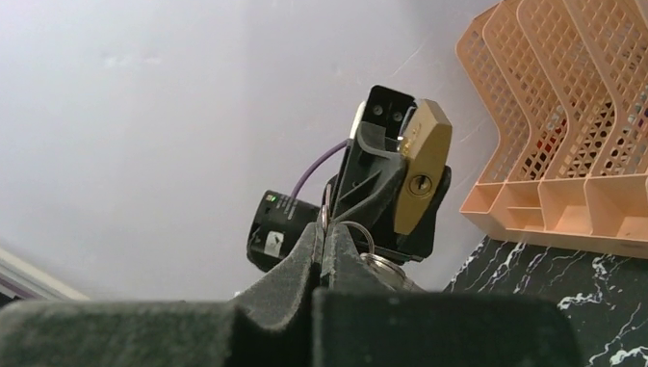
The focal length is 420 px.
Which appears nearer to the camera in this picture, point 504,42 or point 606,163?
point 606,163

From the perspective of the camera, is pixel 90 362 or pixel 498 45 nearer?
pixel 90 362

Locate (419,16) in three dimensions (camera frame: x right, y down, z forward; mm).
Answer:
(178, -310, 764)

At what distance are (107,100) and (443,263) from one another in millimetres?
692

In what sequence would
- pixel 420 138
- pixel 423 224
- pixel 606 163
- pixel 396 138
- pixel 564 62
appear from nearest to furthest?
1. pixel 420 138
2. pixel 423 224
3. pixel 396 138
4. pixel 606 163
5. pixel 564 62

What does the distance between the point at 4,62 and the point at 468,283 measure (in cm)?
86.2

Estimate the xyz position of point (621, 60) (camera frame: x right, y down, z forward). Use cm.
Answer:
(42.2, -17.5, 56.3)

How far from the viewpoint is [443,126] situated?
204 mm

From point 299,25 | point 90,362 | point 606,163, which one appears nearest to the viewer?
point 90,362

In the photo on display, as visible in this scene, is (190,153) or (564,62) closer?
(564,62)

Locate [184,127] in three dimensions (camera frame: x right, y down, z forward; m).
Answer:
(-0.242, -0.097, 0.741)

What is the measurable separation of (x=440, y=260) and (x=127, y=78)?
0.672 meters

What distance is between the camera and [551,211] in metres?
0.609

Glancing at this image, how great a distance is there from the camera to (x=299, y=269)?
9.9 cm

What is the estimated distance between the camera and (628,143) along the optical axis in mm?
561

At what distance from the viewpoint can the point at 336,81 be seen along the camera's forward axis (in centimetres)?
76.1

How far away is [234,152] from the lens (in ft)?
2.486

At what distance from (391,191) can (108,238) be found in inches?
26.49

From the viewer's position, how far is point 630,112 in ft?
1.850

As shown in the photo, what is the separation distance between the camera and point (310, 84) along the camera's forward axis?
0.757 m

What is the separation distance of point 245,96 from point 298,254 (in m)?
0.674

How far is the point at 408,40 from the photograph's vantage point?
768 millimetres

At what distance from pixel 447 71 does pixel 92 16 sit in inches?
24.47
